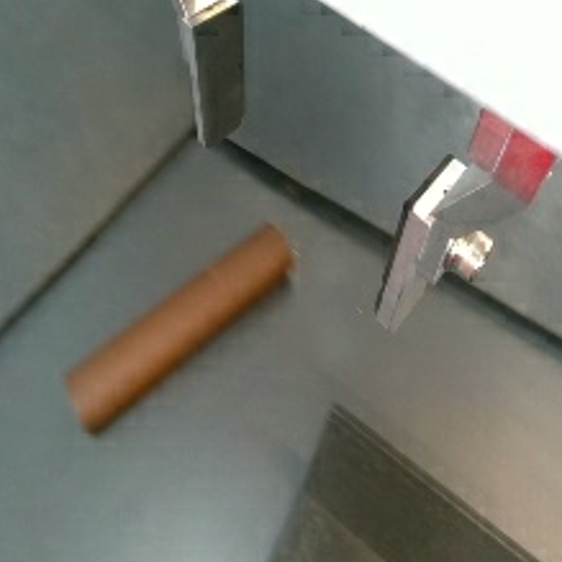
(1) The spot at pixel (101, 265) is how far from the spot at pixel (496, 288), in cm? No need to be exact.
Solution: Straight line: 28 cm.
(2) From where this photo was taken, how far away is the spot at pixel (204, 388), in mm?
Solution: Looks like 248 mm.
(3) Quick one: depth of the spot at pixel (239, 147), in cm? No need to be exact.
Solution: Estimated at 35 cm.
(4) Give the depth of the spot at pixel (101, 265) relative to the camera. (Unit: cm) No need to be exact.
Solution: The spot at pixel (101, 265) sits about 29 cm away.
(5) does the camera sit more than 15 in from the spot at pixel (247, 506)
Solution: no
